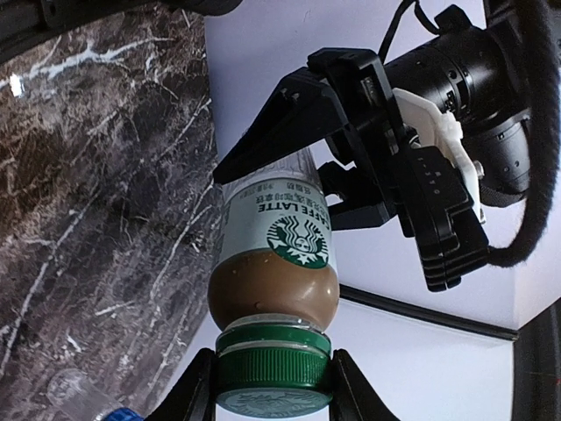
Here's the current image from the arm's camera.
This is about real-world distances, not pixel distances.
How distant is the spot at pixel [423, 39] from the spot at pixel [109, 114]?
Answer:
42 cm
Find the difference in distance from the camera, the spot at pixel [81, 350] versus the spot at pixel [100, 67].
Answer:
7 cm
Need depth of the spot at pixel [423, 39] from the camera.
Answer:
34 cm
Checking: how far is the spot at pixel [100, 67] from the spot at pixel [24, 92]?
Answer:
9 cm
